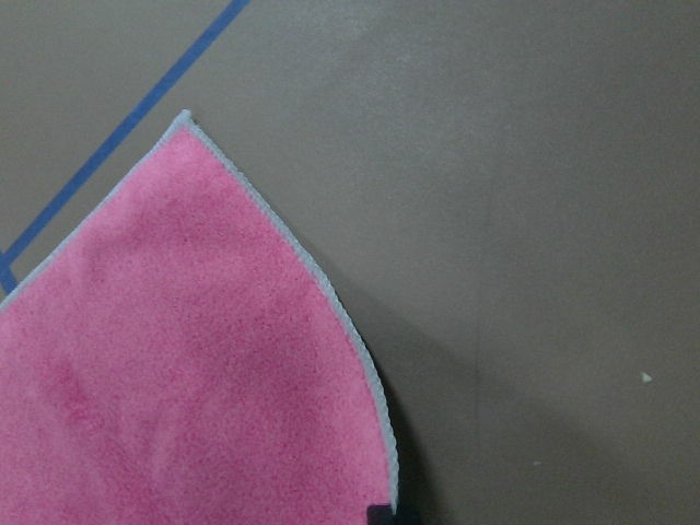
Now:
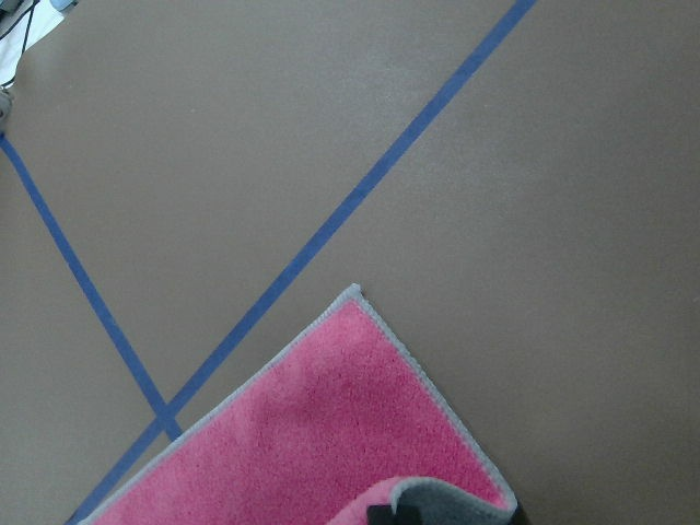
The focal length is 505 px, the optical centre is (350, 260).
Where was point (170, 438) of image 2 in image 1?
[5, 291]
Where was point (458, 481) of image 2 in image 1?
[278, 275]
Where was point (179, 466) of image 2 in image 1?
[15, 315]
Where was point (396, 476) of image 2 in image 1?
[220, 281]
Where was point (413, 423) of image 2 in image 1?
[238, 231]
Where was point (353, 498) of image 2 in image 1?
[181, 310]
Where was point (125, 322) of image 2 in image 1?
out of view
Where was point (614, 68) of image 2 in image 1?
out of view
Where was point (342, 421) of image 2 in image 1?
[171, 241]
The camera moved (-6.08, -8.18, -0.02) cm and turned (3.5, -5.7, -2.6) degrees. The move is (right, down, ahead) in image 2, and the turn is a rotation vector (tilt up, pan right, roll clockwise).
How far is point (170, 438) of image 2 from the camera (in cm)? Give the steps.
In image 1: (5, 291)
Lens distortion: small
Without the rotation = (5, 291) rotated by (-3.5, 5.7, 2.6) degrees = (71, 306)
Shift in y = 306 - 438 = -132 px
Pixels from centre = 306 - 260 = 46 px
Depth = (focal length × move down - pixels from centre × move ahead) / shift = (505 × (-8.18) - 46 × (-0.02)) / (-132) = (-4130.9 - (-0.92)) / (-132) = -4129.98 / (-132) = 31.3 cm
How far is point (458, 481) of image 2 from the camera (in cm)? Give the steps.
In image 1: (278, 275)
Lens distortion: small
Without the rotation = (278, 275) rotated by (-3.5, 5.7, 2.6) degrees = (327, 304)
Shift in y = 304 - 481 = -177 px
Pixels from centre = 304 - 260 = 44 px
Depth = (focal length × move down - pixels from centre × move ahead) / shift = (505 × (-8.18) - 44 × (-0.02)) / (-177) = (-4130.9 - (-0.88)) / (-177) = -4130.02 / (-177) = 23.3 cm
